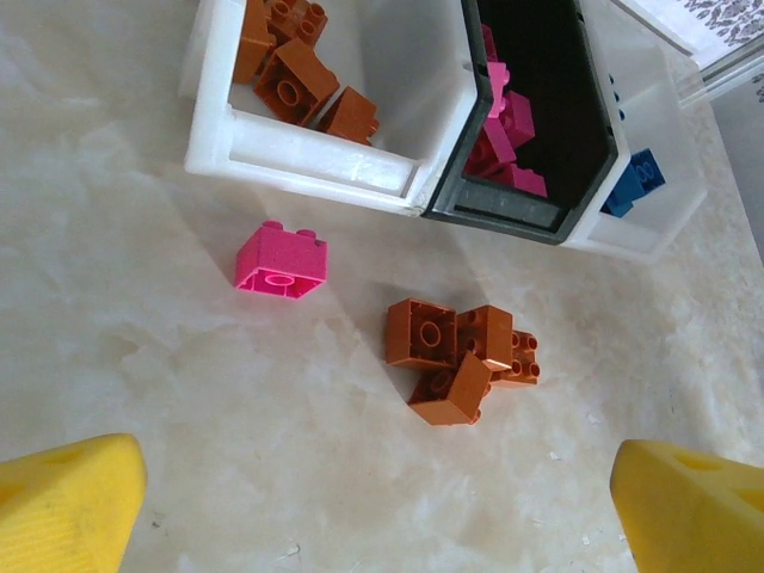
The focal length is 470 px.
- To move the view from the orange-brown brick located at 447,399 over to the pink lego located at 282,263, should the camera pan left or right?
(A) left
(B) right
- (A) left
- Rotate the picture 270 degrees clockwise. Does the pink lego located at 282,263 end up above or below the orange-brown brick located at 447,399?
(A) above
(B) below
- (B) below
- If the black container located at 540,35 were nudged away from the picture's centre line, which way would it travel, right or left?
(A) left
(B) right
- (B) right
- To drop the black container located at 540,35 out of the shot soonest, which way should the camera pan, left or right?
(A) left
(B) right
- (A) left
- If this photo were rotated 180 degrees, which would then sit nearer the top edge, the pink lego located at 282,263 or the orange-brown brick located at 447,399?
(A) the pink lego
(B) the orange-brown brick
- (B) the orange-brown brick
